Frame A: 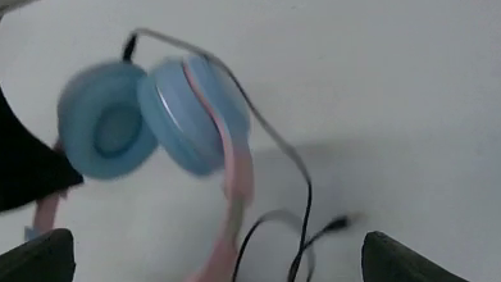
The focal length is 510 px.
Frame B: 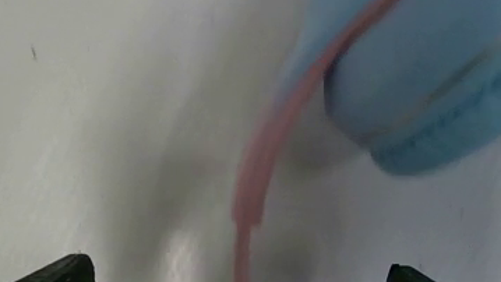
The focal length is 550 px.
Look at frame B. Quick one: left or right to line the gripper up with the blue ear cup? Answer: Right
